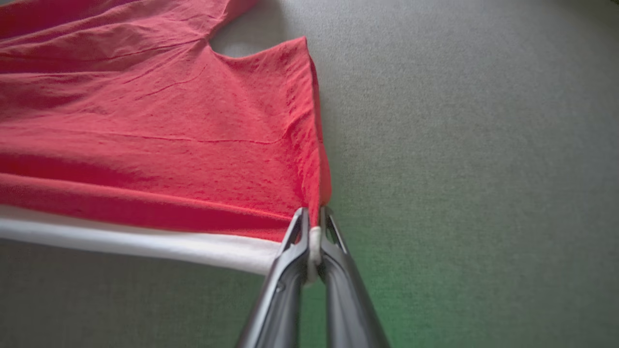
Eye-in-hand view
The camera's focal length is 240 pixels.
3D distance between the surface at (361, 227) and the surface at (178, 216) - 11.0 cm
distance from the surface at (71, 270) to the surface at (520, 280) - 26.8 cm
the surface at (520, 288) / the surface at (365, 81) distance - 17.9 cm
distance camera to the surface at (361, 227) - 14.8 cm
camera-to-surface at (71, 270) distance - 13.9 cm
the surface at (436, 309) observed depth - 13.1 cm
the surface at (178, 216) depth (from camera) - 14.2 cm
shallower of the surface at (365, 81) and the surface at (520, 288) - The surface at (520, 288)
